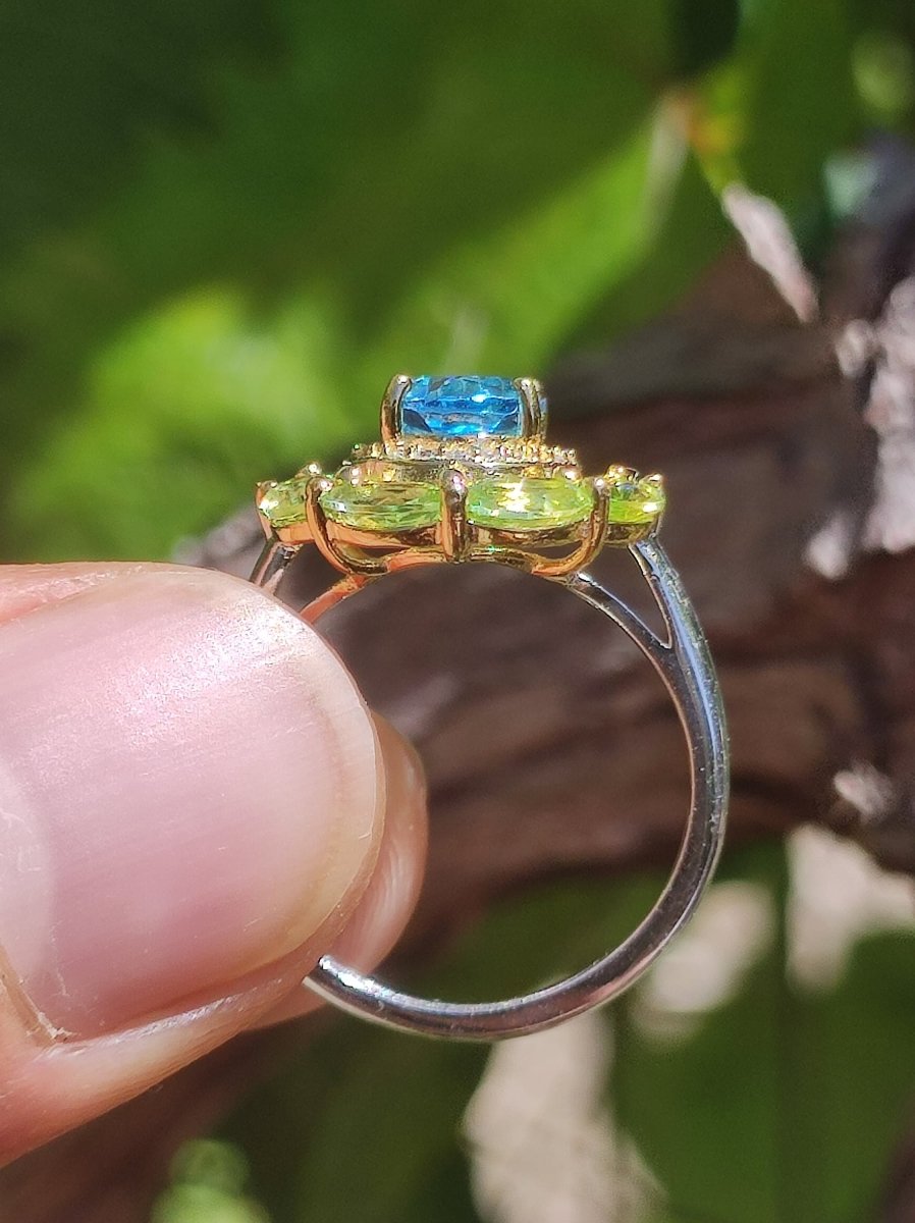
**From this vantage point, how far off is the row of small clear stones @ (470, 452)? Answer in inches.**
Roughly 3 in.

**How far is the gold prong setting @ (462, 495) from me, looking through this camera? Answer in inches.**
It's about 3 in away.

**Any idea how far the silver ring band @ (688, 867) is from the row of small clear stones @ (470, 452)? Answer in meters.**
Around 0.02 m.

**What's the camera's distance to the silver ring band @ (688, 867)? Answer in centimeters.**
Its depth is about 8 cm.

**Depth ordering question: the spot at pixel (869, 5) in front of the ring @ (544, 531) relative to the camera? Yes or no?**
No.

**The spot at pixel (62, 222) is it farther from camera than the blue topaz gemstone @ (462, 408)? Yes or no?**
Yes.

